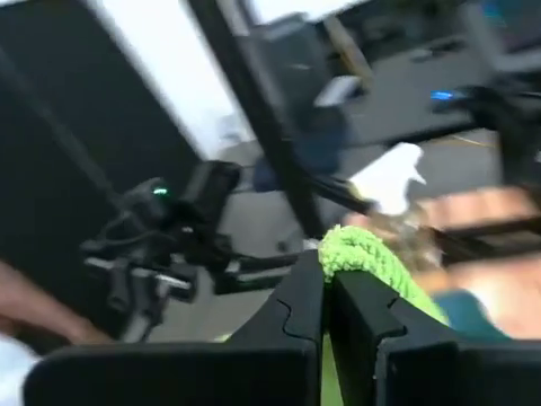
Question: Who's closer to the camera, point (283, 35) or point (487, 174)?
Answer: That would be point (487, 174).

Question: What's the range from the camera to point (516, 266)?
Answer: Roughly 537 mm.

Question: How do point (408, 120) and point (179, 77) compare, which is closer to the camera?
Answer: I'd say point (408, 120).

Question: Relative to the camera, is point (528, 46) nearer than point (294, 69)? Write 1 for yes and 0 for no.
Answer: 1

Question: Based on this photo, what's the distance between point (283, 35) and point (408, 120)?
Answer: 1142 mm or so.

